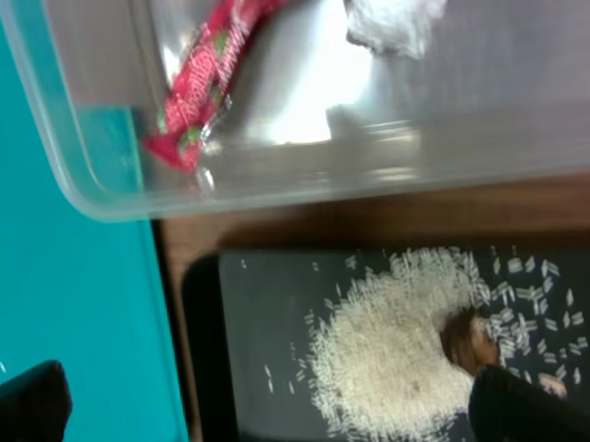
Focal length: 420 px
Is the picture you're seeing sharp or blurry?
Somewhat blurry
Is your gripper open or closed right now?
Your gripper is open, with its two dark fingertips wide apart.
how much further does the gripper need to advance to be level with the tissue @ [388, 25]
Give it in centimetres. A rough figure will do.
13 cm.
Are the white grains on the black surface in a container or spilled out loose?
The white grains are lying loose in a scattered pile on the black surface.
Am I, at my fingertips, closer than 9 cm to the wrapper @ [208, 78]? (Y/N)
N.
how much do i slide the jaws over and up or down so they're lined up on the tissue @ [388, 25]
Give it in centimetres. A rough figure will do.
Right 5 cm, then up 8 cm.
